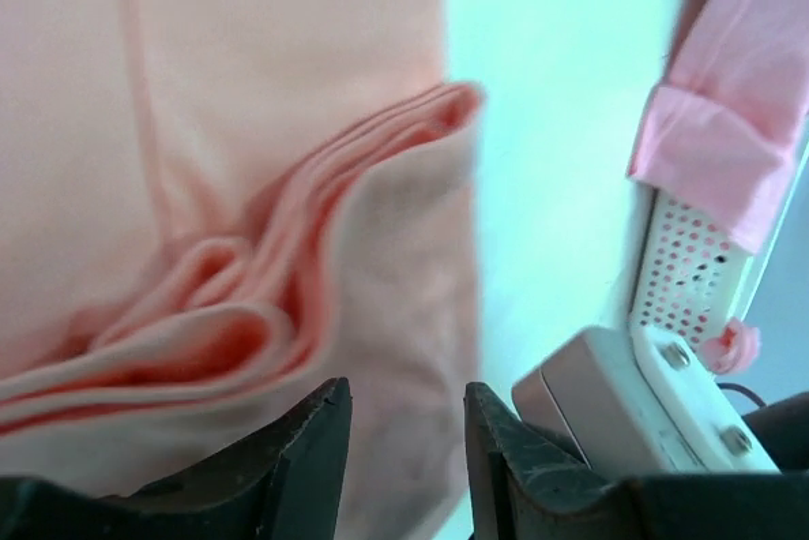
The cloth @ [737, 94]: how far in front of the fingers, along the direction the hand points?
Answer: ~26.2 centimetres
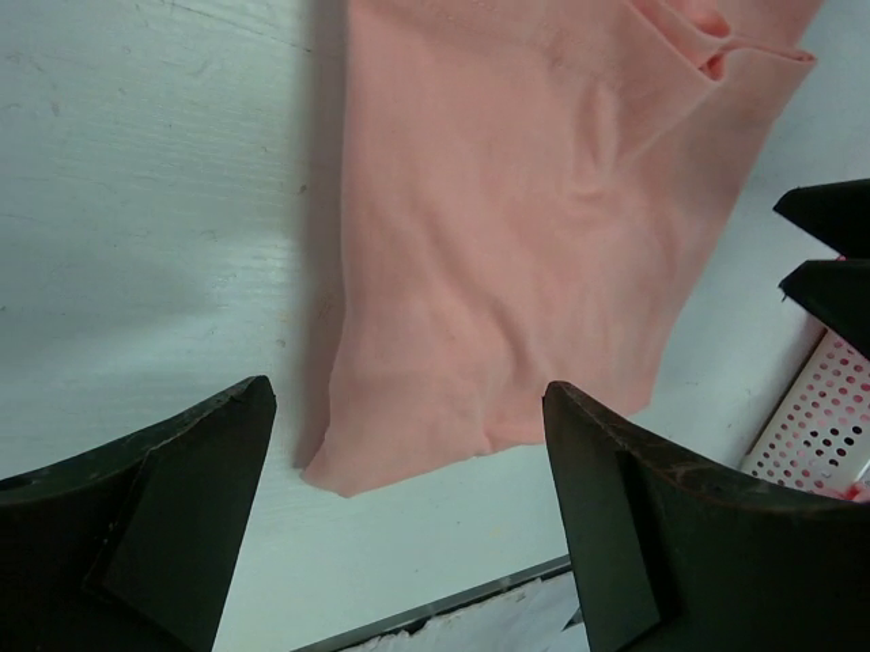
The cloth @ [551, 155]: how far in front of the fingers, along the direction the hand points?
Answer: ~9.5 centimetres
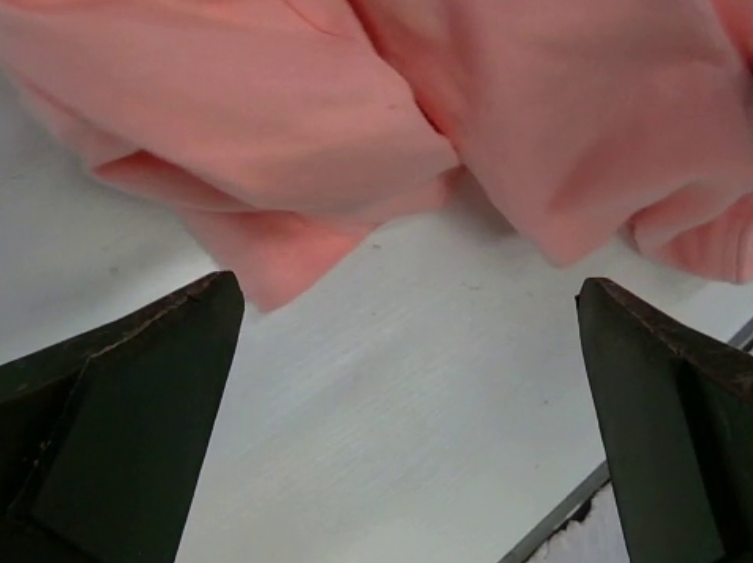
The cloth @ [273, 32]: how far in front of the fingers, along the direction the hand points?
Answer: ~5.3 centimetres
